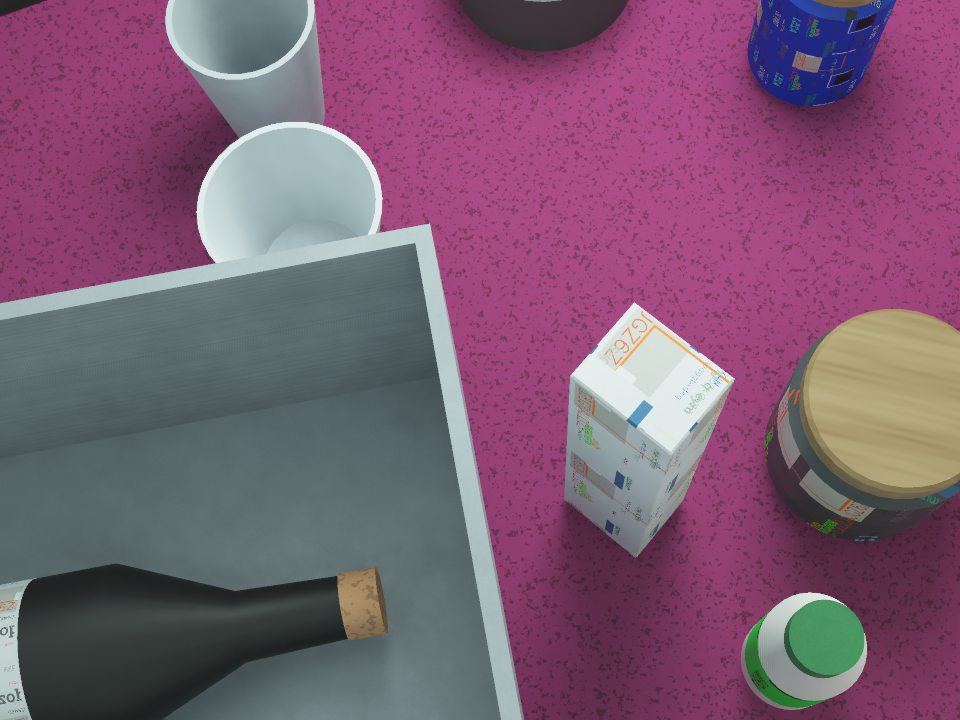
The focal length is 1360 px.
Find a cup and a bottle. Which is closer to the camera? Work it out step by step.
Cup: at (287, 192), depth ~ 68.7 cm
Bottle: at (804, 652), depth ~ 54.5 cm
Compare the depths: 54.5 < 68.7
Answer: bottle
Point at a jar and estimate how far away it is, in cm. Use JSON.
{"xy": [870, 426], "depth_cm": 57.0}
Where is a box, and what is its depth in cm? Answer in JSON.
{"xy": [639, 427], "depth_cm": 46.7}
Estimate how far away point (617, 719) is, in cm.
62.9
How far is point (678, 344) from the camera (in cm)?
47.6
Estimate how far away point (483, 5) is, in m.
0.720
